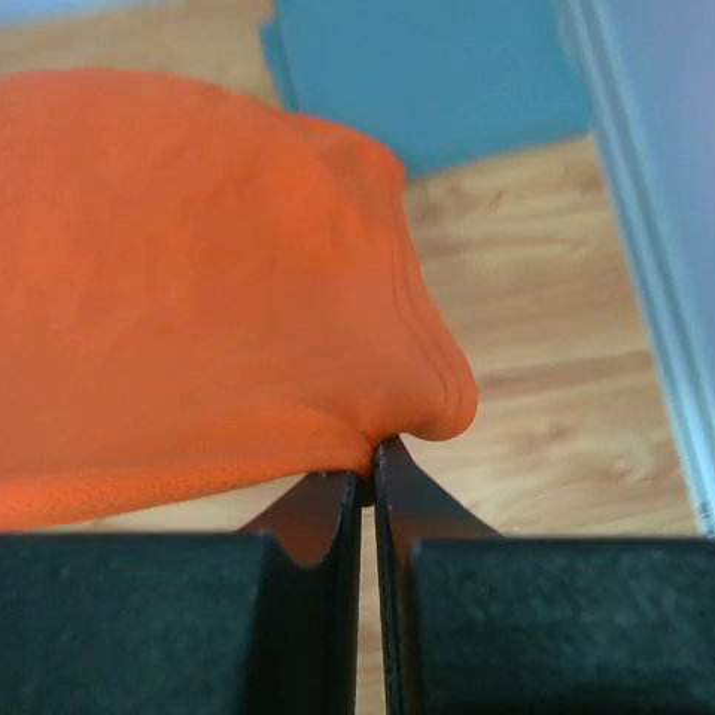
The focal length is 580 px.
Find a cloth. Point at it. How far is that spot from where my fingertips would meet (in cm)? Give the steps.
Where the fingertips would meet: pixel (369, 434), depth ≈ 14.9 cm
Cloth: pixel (458, 81), depth ≈ 53.5 cm
Ahead = object depth - fingertip depth = 53.5 - 14.9 = 38.6 cm
Right of the fingertips ≈ 8.0 cm
Down from the fingertips ≈ -27.5 cm
Total distance = √(ahead² + right² + down²) = √(38.6² + 8.0² + (-27.5)²) = 48.1 cm
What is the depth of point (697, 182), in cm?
48.2
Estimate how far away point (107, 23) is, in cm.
57.2
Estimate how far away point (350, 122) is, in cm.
52.6
